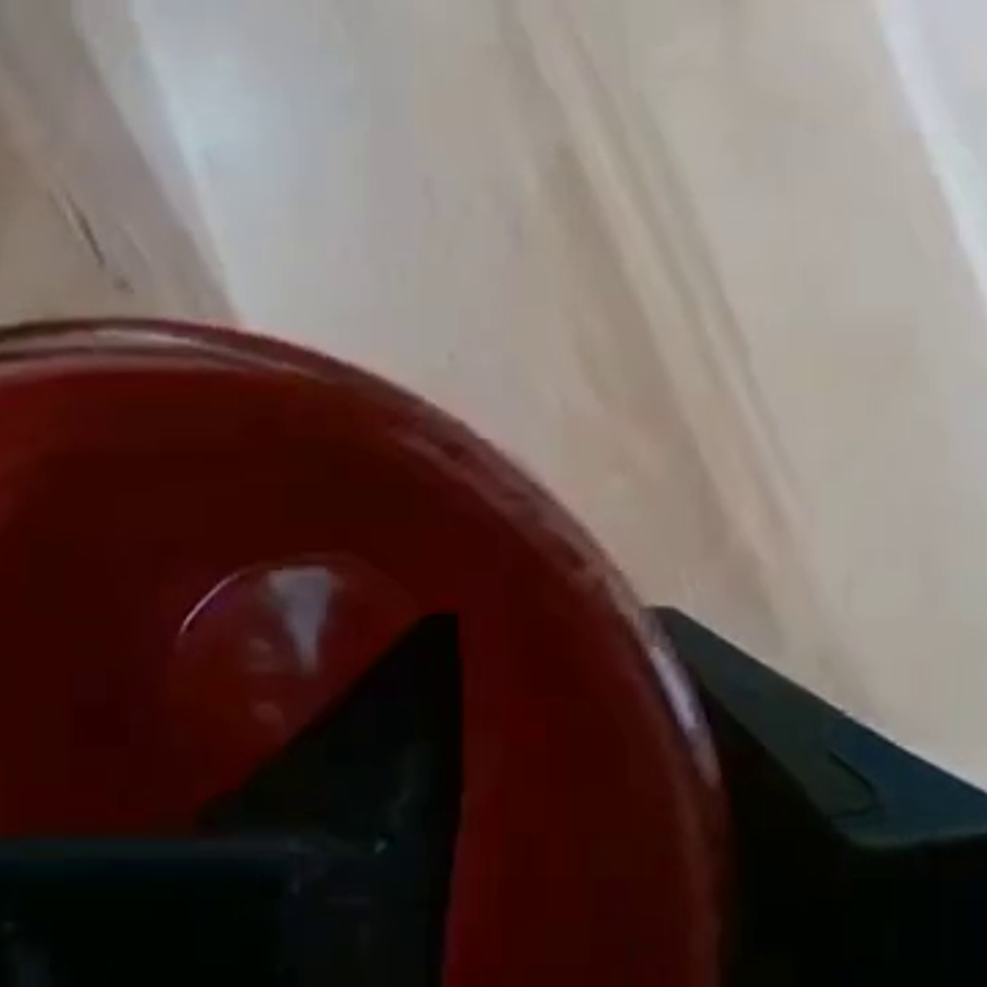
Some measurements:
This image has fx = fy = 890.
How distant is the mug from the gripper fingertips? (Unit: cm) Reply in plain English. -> My estimate: 7.2 cm.
